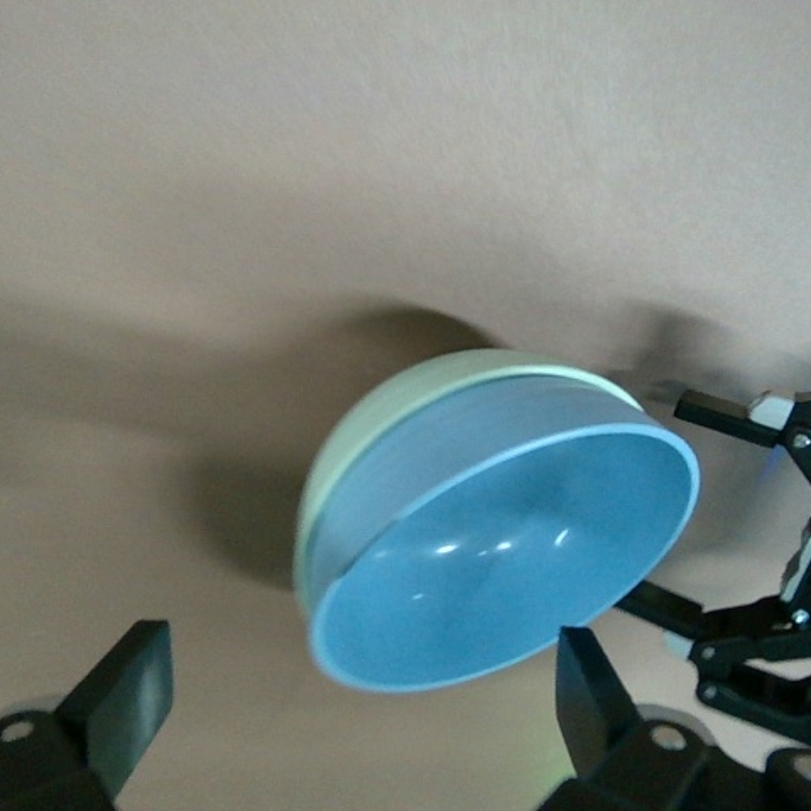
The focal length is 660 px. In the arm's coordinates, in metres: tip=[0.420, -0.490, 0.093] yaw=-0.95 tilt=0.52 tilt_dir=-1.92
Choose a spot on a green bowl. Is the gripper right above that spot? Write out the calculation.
Green bowl: pixel (384, 423)
Spot straight below the gripper: (294, 453)
Gap right in the image ~ 0.022 m
Gap up in the image ~ 0.037 m
Image right, in the arm's axes = (cos(yaw), sin(yaw)) = (cos(-0.95), sin(-0.95)) = (0.582, -0.813)
Image up, in the arm's axes = (-sin(yaw), cos(yaw)) = (0.813, 0.582)
Move = gap right * image right + gap up * image up = 0.022 * (0.582, -0.813) + 0.037 * (0.813, 0.582) = (0.043, 0.004) m
Goal = tip + move = (0.420, -0.490) + (0.043, 0.004) = (0.463, -0.486) m
Length of the move = sqrt(0.043**2 + 0.004**2) = 0.043 m
Lined up (within 0.02 m)? 0.043 >= 0.02, so no
